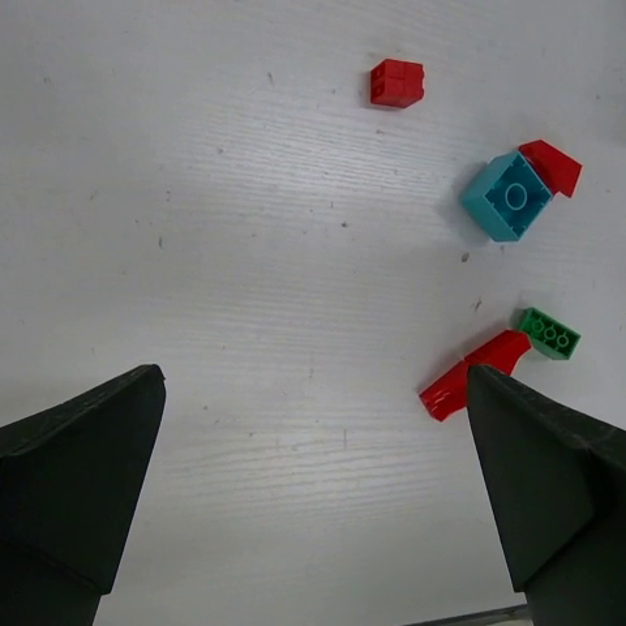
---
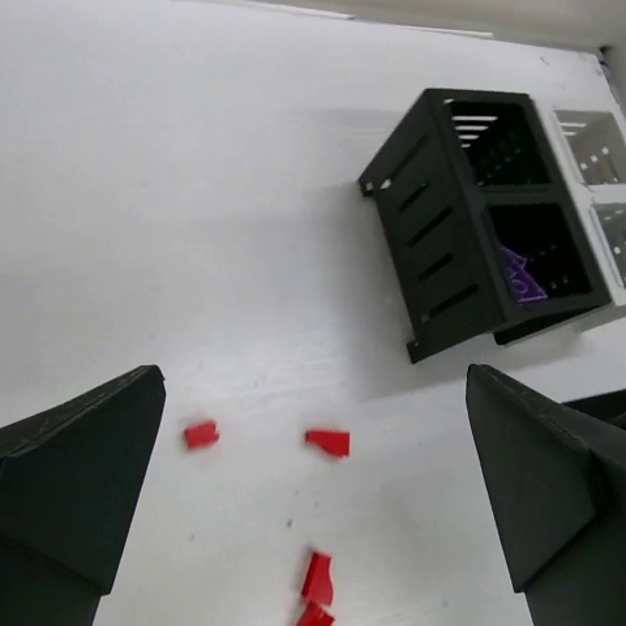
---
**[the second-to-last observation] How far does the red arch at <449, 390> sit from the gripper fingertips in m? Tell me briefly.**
Something like 0.136m.

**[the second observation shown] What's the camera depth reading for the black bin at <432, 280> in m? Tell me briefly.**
About 0.414m from the camera.

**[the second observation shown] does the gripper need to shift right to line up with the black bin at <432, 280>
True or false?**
True.

